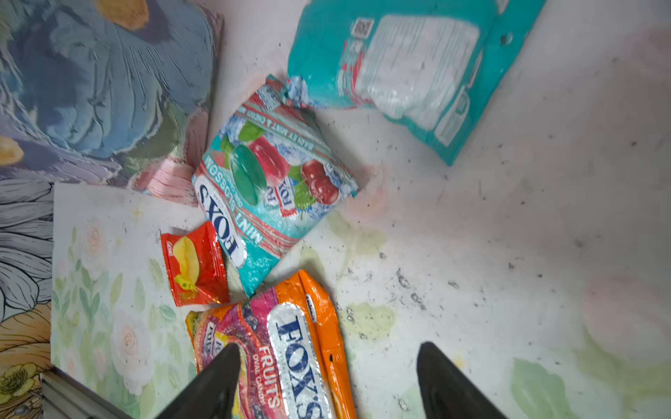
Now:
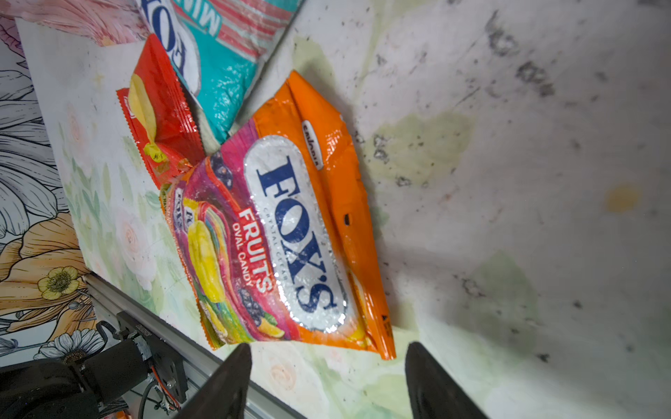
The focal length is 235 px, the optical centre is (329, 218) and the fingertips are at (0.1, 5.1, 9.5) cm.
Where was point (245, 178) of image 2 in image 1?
[267, 326]
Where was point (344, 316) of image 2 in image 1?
out of view
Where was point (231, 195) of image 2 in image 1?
[255, 335]
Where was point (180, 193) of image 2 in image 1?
[212, 327]
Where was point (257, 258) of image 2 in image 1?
[270, 382]
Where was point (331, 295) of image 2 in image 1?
[320, 410]
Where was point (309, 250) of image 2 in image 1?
[307, 378]
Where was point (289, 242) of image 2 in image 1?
[294, 371]
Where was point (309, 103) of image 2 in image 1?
[311, 287]
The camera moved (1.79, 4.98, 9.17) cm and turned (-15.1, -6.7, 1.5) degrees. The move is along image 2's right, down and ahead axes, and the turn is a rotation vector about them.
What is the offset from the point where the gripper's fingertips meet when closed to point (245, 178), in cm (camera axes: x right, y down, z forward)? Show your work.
In image 1: (267, 326)
Lens distortion: small, but non-square pixels can throw off triangulation
Estimated depth ≈ 12.3 cm
Right of the camera = (x - centre x) * depth / focal length = (245 - 329) * 12.3 / 235 = -4.4 cm
Down from the camera = (y - centre y) * depth / focal length = (178 - 218) * 12.3 / 235 = -2.1 cm
From the fingertips = (right, down, depth) - fingertips = (-4.4, -2.1, 12.3) - (0.1, 5.1, 9.5) = (-4.5, -7.2, 2.8) cm
If I closed now, would that point be between the fingertips? no
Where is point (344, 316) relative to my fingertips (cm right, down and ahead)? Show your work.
In image 1: out of view, so can't triangulate
Estimated depth ≈ 11.4 cm
Right of the camera ≈ 0.7 cm
Down from the camera ≈ 4.4 cm
From the fingertips = (right, down, depth) - fingertips = (0.7, 4.4, 11.4) - (0.1, 5.1, 9.5) = (0.6, -0.7, 1.9) cm
If I closed now, would that point be between the fingertips? no
